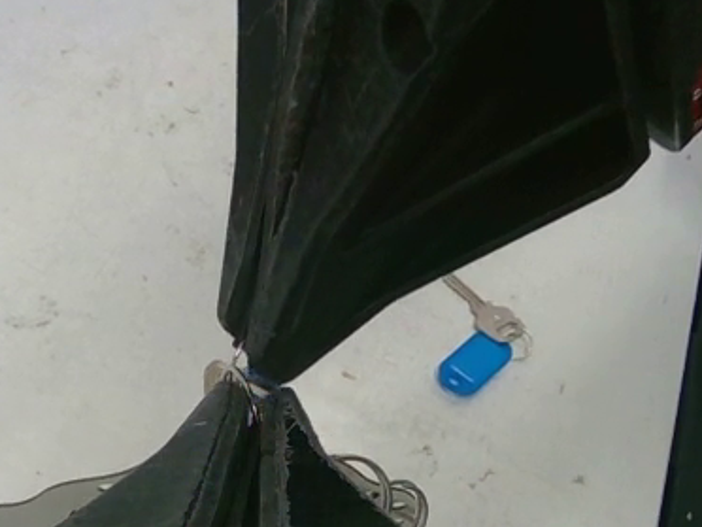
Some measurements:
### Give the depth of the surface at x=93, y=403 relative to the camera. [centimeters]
Roughly 35.9cm.

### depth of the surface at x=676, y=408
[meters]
Roughly 0.421m.

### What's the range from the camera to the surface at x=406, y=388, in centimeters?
Roughly 39.6cm.

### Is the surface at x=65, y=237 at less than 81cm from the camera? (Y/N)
Y.

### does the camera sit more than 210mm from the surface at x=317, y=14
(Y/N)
N.

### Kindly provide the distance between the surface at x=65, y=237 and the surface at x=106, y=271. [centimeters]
Roughly 3.2cm.

